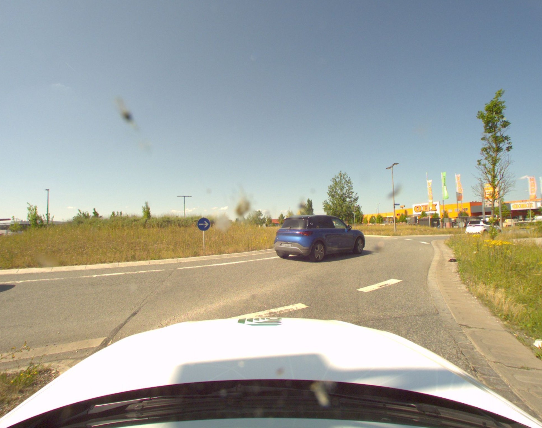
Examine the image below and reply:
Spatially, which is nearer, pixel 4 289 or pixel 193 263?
pixel 4 289

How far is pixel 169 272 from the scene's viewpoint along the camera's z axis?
25.3 ft

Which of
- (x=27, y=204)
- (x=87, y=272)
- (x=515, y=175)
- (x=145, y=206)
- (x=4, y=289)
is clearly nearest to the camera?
(x=4, y=289)

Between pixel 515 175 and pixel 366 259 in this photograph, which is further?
pixel 515 175

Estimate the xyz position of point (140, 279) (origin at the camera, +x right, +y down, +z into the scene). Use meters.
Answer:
(-3.47, 1.71, 6.94)

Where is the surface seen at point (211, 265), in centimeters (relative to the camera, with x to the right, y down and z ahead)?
(-202, 169, 886)

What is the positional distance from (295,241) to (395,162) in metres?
22.0

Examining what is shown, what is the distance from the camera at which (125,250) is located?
1088 cm

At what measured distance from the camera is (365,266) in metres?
8.25

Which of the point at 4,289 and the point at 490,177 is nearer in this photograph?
the point at 4,289

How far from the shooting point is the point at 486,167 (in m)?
11.8

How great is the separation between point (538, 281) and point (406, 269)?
2.50 m

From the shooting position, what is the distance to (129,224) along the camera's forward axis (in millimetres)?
16153

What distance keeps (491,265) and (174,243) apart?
11803mm

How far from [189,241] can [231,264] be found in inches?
212

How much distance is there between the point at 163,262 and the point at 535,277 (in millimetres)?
9964

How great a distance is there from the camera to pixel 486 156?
11830 mm

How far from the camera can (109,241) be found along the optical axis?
1302 centimetres

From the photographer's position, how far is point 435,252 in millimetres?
11007

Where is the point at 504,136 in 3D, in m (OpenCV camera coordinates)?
(9.25, -3.04, 11.35)

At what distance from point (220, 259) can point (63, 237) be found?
31.0 ft

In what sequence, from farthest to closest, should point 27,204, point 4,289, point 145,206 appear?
point 27,204
point 145,206
point 4,289

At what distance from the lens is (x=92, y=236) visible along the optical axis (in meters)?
13.4
